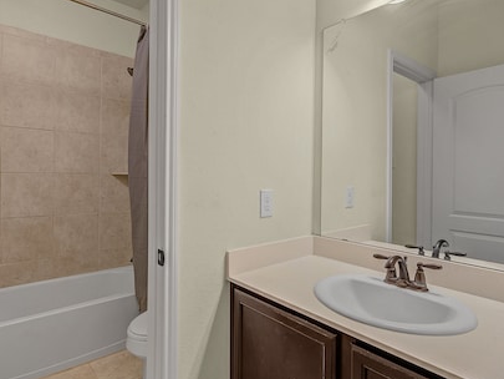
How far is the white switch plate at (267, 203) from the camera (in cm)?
144.5
